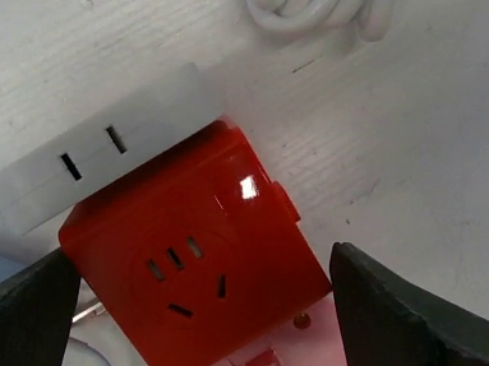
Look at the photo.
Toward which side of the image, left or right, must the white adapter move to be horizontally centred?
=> Right.
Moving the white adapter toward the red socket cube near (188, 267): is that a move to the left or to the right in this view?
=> Right.
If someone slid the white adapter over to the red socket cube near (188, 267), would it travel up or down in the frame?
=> Down.
